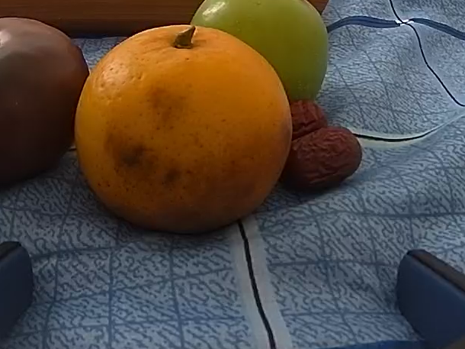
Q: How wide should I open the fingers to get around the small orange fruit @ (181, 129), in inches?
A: 2.4
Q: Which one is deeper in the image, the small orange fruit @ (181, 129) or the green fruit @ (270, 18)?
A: green fruit
